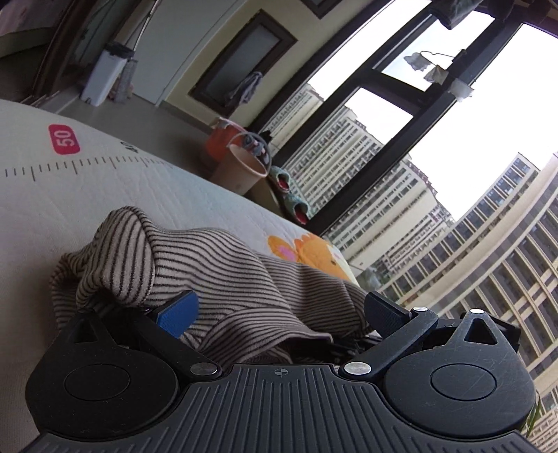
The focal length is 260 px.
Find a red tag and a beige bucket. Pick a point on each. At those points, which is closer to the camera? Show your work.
Red tag: pixel (65, 142), depth ≈ 19.9 cm
Beige bucket: pixel (239, 170), depth ≈ 141.8 cm
Compare the depths: 19.9 < 141.8
Closer to the camera: red tag
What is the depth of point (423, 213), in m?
1.048
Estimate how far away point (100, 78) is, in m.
1.070
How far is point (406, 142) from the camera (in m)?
1.073
